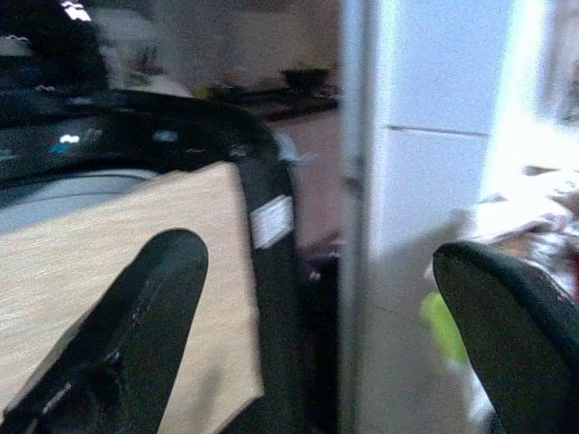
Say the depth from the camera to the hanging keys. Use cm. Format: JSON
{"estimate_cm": null}
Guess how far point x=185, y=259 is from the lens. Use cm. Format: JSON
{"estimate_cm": 8.7}
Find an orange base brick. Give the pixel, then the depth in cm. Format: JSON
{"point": null, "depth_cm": null}
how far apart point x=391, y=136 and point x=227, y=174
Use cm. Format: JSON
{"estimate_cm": 21.4}
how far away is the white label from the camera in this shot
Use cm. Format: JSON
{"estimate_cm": 45.4}
